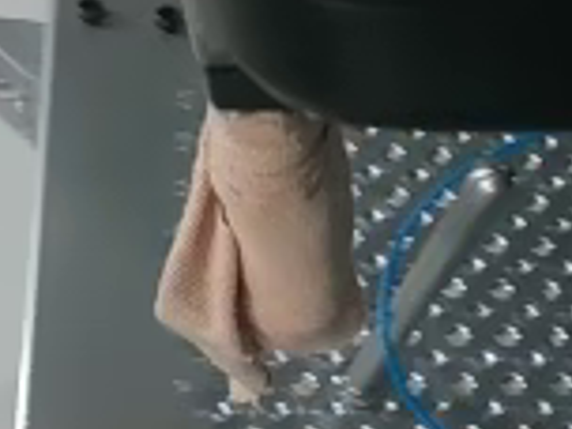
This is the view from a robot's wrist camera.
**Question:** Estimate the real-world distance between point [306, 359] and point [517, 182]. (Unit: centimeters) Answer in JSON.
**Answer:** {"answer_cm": 12.3}

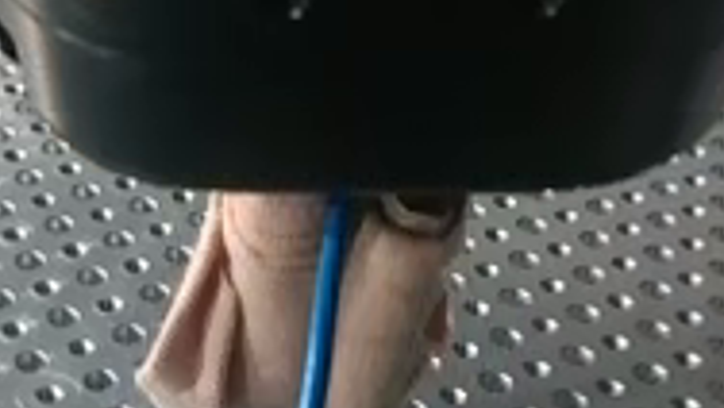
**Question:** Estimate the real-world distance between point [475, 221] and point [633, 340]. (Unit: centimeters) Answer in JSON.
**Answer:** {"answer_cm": 6.8}

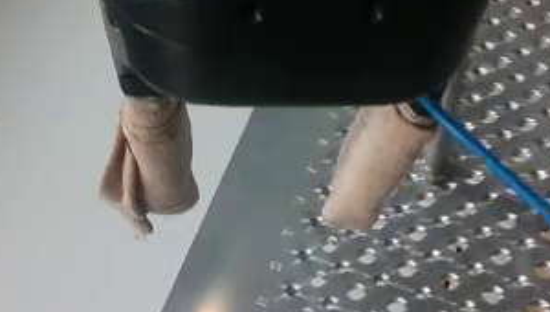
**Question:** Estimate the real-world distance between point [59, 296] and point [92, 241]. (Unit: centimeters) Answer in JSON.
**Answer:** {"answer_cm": 3.5}

